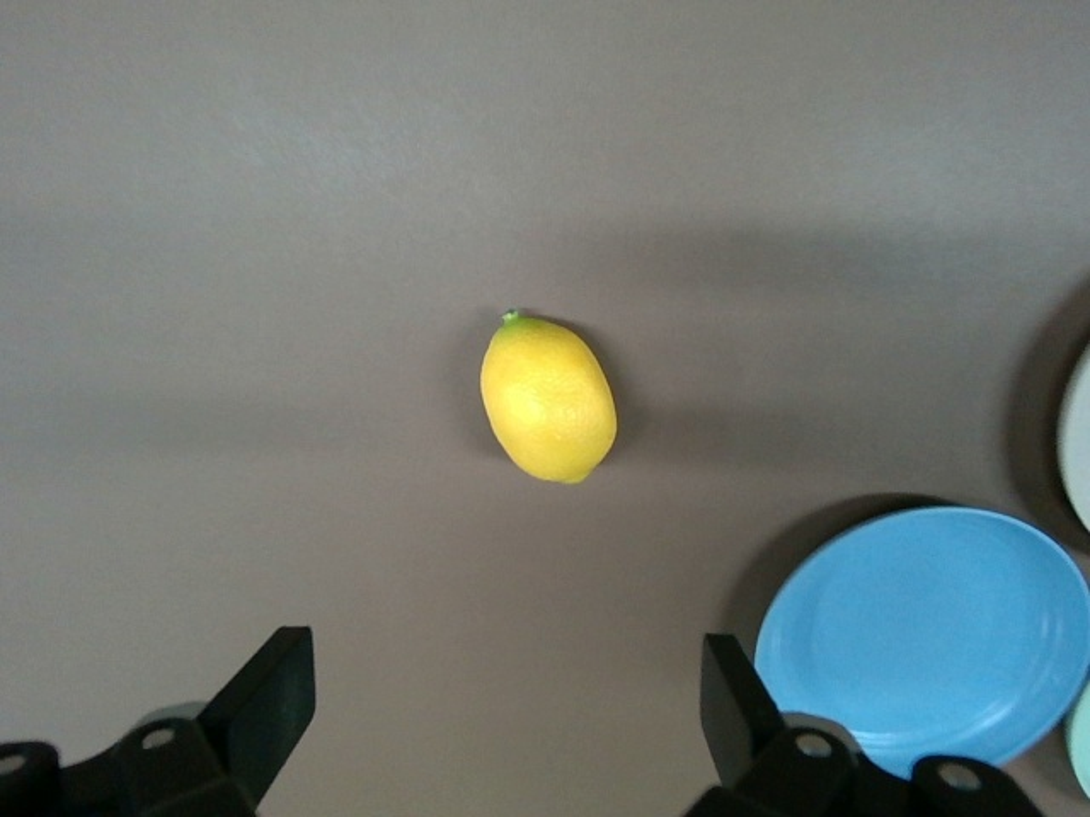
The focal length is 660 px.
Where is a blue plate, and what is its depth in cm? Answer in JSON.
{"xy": [932, 630], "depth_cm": 40.6}
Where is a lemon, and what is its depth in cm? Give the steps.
Position in the image: (547, 395)
Edge pixels: (525, 469), (571, 330)
Size in the image = sqrt((571 - 525)^2 + (469 - 330)^2) = 146 px
Actual size: about 7.3 cm
Depth = focal length * actual size / size in the image = 660 * 7.3 / 146 = 33.0 cm
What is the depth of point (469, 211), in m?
0.346
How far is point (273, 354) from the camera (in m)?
0.370
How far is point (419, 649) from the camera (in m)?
0.424
